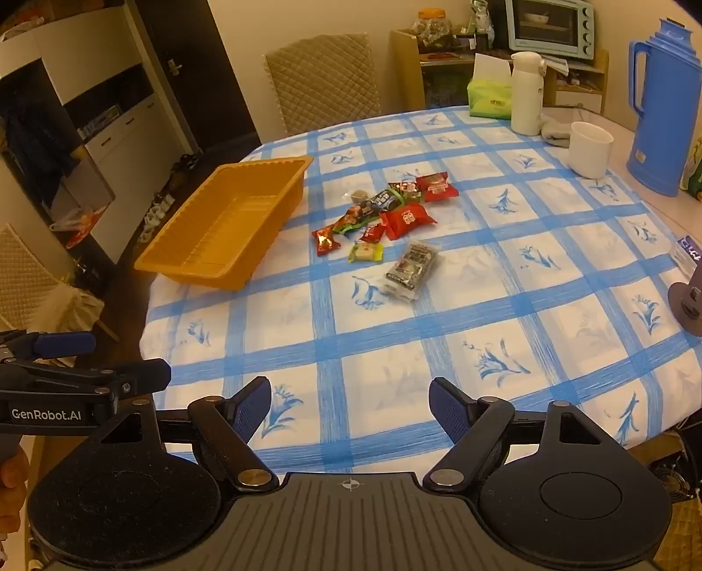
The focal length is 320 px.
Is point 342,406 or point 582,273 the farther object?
point 582,273

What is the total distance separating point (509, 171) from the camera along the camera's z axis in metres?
0.48

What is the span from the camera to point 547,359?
0.28 meters

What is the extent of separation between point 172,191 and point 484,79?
105.04 inches

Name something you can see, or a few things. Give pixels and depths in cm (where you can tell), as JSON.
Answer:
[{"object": "grey-clear packet", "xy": [411, 265]}, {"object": "empty orange plastic tray", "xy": [289, 169], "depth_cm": 51.1}]

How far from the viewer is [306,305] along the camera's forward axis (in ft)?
1.26

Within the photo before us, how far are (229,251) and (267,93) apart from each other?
3.928ft

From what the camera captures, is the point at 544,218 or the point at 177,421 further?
the point at 544,218

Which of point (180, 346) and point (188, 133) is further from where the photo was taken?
point (188, 133)

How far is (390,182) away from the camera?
0.51 m

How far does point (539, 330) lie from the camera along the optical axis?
0.989 feet

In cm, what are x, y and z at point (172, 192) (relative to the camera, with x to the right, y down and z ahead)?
(-155.9, -97.7, 244.6)

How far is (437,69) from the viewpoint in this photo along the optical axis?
1.19 m

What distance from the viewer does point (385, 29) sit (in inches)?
41.15

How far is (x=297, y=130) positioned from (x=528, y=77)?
100.0 cm

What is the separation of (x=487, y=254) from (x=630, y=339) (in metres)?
0.21

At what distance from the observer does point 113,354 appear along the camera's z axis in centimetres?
143.4

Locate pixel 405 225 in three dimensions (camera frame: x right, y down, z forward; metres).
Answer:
(0.072, -0.102, 0.417)
